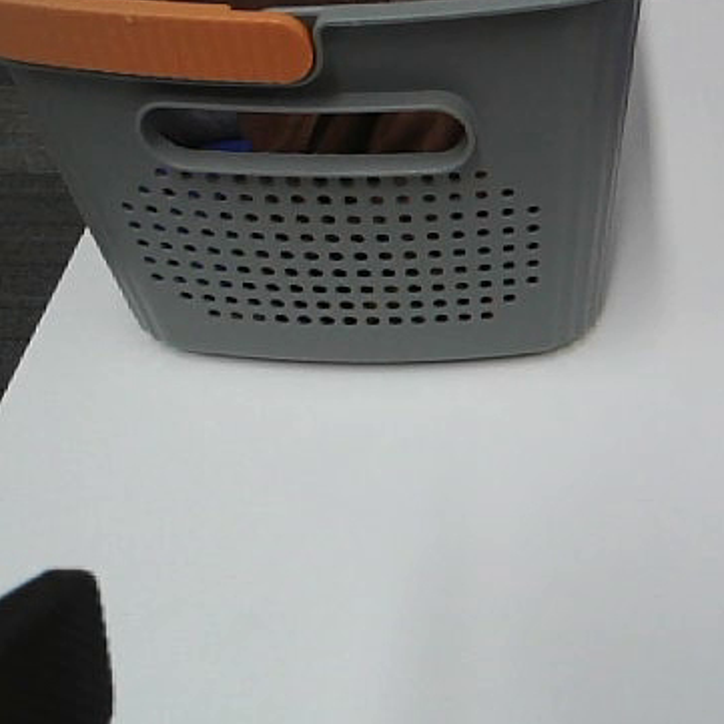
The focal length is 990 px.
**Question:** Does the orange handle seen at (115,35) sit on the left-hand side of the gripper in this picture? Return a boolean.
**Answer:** true

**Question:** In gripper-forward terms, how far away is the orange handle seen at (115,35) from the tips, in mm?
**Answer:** 243 mm

